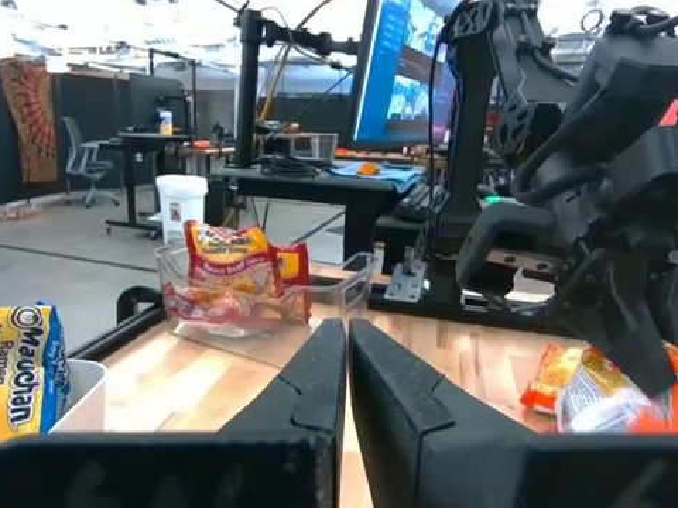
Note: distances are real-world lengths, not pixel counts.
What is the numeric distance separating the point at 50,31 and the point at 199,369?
6.064 m

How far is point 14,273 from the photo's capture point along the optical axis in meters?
3.217

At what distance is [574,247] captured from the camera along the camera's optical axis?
0.912ft

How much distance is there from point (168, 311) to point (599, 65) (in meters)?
0.510

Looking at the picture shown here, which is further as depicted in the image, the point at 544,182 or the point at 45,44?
the point at 45,44

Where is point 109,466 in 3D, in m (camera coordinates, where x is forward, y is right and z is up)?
(0.034, -0.018, -0.017)

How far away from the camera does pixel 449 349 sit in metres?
0.590

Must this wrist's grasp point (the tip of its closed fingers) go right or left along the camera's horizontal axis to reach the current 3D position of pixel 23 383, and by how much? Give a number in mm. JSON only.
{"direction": "left", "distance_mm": 217}

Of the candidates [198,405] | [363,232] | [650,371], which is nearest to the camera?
[650,371]

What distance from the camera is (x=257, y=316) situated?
1.870 feet

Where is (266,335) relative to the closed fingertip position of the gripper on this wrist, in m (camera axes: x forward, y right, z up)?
(0.469, -0.096, -0.084)

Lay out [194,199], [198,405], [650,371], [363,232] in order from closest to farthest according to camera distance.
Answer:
1. [650,371]
2. [198,405]
3. [363,232]
4. [194,199]

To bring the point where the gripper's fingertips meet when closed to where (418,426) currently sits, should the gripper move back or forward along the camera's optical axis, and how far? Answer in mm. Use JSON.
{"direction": "back", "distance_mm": 50}

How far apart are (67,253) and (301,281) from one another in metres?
3.873

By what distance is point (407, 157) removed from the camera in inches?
51.08

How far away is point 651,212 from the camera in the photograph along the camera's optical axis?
11.00 inches

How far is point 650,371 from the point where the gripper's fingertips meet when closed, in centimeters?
20.5

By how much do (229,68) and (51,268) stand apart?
286.0 cm

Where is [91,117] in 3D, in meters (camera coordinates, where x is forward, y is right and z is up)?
(5.292, -2.993, 1.646)

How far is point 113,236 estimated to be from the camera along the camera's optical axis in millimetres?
4374

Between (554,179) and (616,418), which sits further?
(554,179)

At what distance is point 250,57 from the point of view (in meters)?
1.122

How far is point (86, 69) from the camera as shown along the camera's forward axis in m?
5.109

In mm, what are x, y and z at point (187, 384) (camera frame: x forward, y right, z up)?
(465, -159, -136)

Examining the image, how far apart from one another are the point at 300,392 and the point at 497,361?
0.545 m
